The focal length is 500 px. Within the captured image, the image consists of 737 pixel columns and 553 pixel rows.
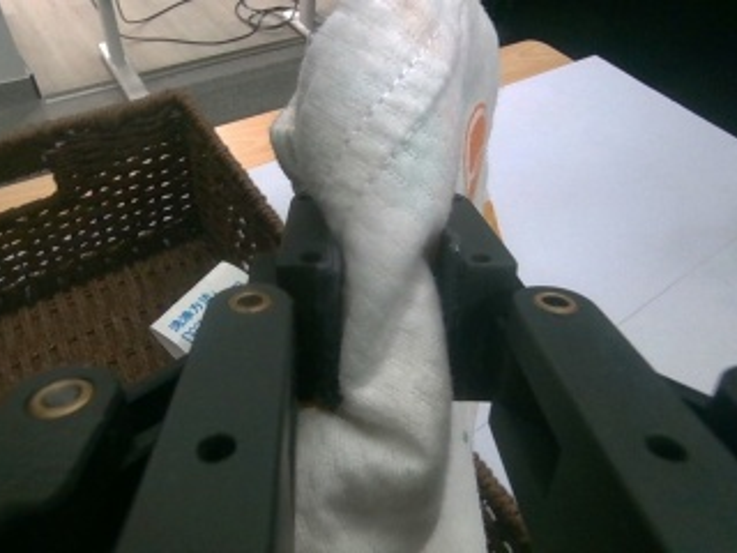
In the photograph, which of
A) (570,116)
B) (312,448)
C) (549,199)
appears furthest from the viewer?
(570,116)

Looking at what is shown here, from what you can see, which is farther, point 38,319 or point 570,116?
point 570,116

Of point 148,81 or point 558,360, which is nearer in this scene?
point 558,360

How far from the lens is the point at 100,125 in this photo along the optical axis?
0.29 meters

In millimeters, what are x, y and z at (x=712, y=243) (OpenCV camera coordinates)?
(324, -32, 488)

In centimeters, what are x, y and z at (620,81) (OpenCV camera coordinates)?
(33.6, -26.0, 68.3)

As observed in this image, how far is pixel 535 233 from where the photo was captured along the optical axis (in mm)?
455

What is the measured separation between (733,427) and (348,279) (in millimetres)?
58

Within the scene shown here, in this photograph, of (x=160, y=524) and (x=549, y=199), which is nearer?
(x=160, y=524)

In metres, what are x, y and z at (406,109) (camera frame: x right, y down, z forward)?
(0.007, -0.030, 0.089)

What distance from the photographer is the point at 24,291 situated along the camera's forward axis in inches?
12.98

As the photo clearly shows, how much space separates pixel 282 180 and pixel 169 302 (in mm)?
162

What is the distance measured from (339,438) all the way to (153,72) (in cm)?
195.0

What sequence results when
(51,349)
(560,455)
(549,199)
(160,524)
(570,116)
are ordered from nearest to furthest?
1. (160,524)
2. (560,455)
3. (51,349)
4. (549,199)
5. (570,116)

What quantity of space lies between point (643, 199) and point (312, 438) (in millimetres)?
527

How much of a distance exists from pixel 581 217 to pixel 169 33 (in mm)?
1959

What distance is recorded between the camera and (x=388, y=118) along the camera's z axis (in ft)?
0.29

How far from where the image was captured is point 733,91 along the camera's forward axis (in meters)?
0.71

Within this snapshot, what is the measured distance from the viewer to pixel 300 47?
79.34 inches

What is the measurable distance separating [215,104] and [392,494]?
5.801 ft

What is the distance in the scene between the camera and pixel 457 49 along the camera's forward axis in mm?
97

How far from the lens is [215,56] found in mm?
1861

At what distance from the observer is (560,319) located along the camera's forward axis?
7.7 cm
